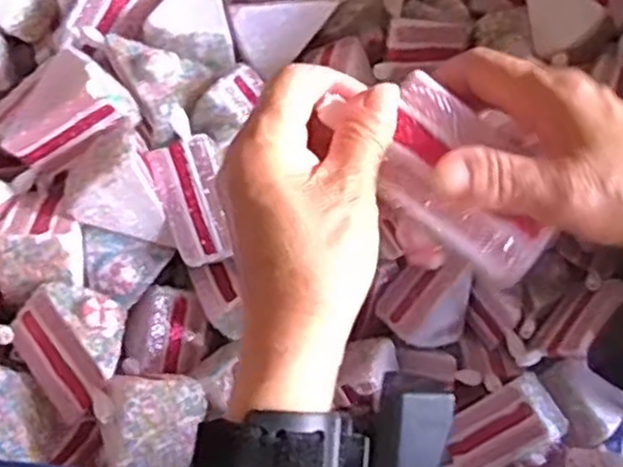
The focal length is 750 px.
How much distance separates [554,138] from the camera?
28.7cm

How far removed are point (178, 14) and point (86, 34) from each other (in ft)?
0.258

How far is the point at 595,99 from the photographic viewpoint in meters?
0.285

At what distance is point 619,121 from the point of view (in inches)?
11.04

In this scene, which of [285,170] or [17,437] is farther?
[17,437]

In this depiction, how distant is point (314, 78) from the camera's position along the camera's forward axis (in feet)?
1.008

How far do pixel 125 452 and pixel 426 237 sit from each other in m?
0.266

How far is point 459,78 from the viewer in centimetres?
31.4

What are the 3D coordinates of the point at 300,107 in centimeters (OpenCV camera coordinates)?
(-0.4, -4.9, 29.8)

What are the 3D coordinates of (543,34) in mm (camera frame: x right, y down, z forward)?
(199, -170, 645)

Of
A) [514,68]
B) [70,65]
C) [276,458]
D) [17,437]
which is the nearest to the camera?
[276,458]

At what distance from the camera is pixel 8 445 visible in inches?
19.11

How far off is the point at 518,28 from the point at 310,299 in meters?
0.478

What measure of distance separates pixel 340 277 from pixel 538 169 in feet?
0.276

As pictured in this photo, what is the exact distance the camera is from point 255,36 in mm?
616

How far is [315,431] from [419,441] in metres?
0.043

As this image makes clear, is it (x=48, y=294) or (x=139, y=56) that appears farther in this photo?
(x=139, y=56)

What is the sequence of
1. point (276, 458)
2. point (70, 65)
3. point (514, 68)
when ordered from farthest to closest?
1. point (70, 65)
2. point (514, 68)
3. point (276, 458)

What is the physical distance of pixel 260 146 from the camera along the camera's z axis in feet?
0.926

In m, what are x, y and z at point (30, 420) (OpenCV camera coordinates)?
(-0.189, 0.126, 0.505)

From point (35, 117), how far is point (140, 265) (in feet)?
0.433

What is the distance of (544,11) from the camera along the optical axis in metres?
0.643

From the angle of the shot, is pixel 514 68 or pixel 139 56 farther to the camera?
pixel 139 56
